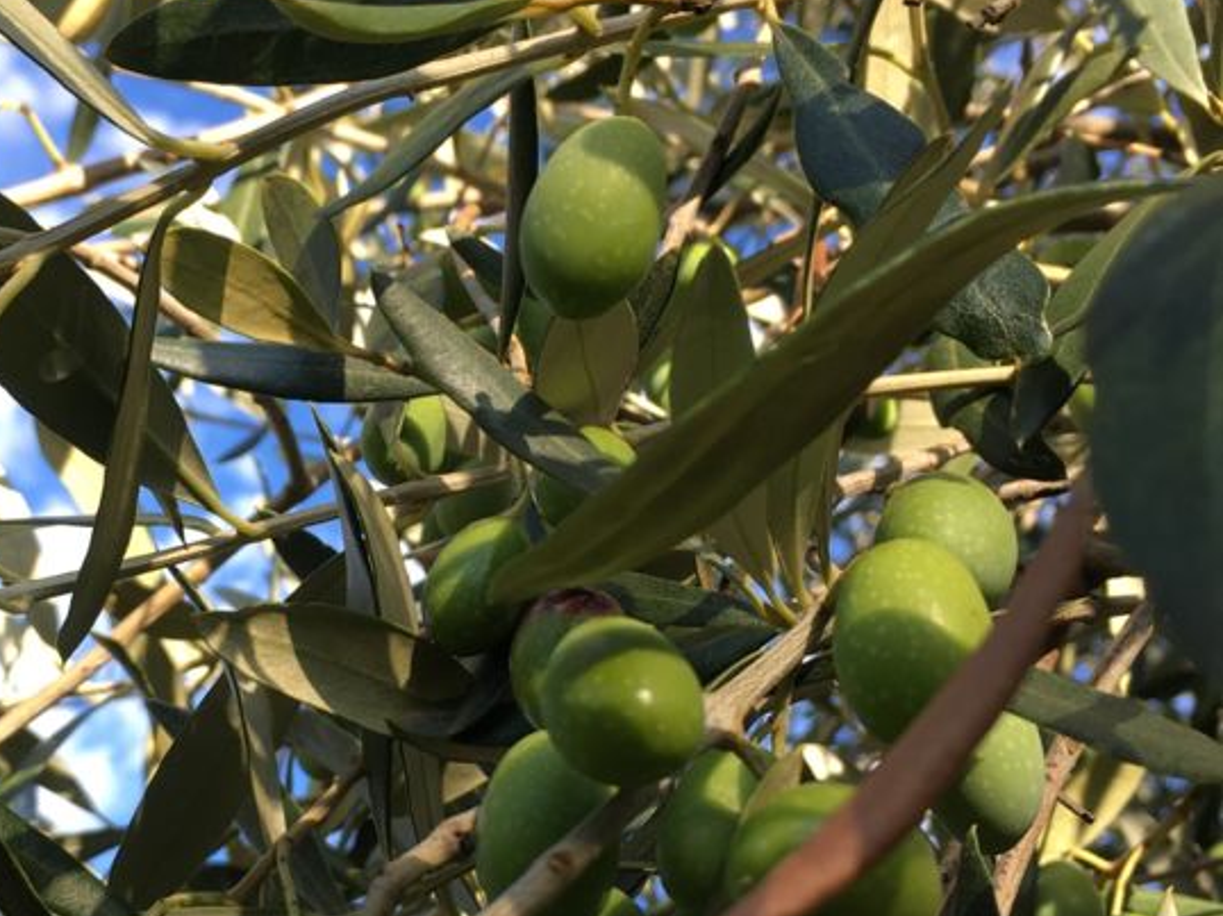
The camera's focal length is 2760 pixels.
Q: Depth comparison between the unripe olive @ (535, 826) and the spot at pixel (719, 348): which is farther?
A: The spot at pixel (719, 348)
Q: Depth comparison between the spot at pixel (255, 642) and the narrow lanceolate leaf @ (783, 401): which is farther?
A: The spot at pixel (255, 642)
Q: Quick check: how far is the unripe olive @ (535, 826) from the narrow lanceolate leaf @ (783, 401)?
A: 5.1 centimeters
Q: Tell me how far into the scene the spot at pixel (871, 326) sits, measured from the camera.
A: 25.0 centimeters
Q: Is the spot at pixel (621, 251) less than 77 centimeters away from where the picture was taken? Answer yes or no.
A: Yes
